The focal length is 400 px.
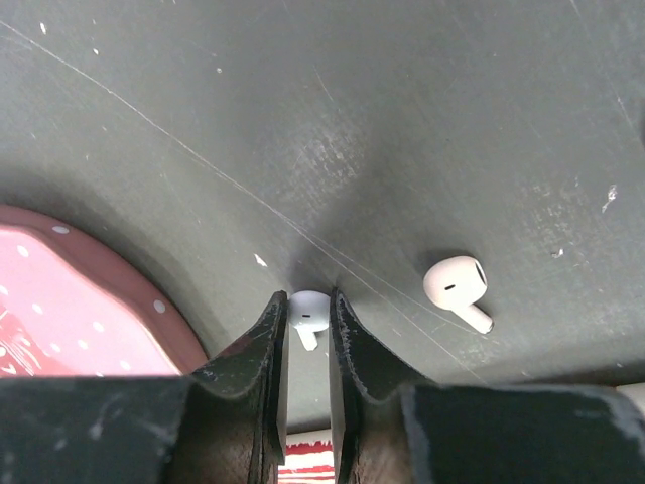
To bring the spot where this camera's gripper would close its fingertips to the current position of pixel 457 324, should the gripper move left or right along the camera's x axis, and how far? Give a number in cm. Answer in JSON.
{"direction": "right", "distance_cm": 5.1}

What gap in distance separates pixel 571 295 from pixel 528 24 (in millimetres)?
77

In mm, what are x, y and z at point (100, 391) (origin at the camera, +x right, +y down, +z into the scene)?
(-19, 12, 33)

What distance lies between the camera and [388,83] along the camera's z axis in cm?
10.3

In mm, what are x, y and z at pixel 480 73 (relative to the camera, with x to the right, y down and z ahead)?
(38, -41, 94)

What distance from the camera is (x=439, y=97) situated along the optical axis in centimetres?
10.0

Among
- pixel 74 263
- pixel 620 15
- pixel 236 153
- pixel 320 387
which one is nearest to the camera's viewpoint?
pixel 620 15

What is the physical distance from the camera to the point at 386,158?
4.49 inches

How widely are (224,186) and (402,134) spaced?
0.066 m

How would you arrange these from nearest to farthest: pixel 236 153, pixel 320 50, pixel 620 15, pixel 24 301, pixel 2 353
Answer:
pixel 620 15, pixel 320 50, pixel 236 153, pixel 24 301, pixel 2 353

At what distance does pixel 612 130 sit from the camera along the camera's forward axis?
0.300 ft

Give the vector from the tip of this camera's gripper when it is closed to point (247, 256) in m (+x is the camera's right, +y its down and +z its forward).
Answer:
(-0.026, -0.016, 0.007)

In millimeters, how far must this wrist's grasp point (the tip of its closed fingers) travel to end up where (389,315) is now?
29

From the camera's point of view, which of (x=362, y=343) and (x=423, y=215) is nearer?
(x=362, y=343)

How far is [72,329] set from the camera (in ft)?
0.727

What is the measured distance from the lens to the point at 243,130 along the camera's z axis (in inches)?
4.92

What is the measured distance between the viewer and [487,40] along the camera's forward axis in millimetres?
90

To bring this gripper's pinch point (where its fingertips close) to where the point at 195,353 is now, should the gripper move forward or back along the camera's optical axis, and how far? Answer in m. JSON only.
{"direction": "forward", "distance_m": 0.041}

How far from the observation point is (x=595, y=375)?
0.426 feet

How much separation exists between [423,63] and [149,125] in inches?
3.70

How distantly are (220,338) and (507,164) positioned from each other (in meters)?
0.149

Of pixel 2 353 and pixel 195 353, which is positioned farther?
pixel 2 353

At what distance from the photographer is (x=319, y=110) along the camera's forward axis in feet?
0.370

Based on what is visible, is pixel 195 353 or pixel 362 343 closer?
pixel 362 343

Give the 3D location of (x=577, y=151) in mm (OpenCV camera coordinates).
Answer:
(63, -23, 96)

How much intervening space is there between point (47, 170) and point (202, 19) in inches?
4.24

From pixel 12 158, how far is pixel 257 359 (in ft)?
0.537
